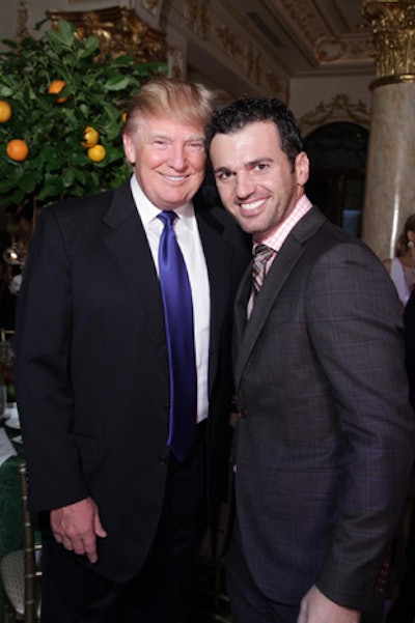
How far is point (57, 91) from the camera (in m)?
1.771
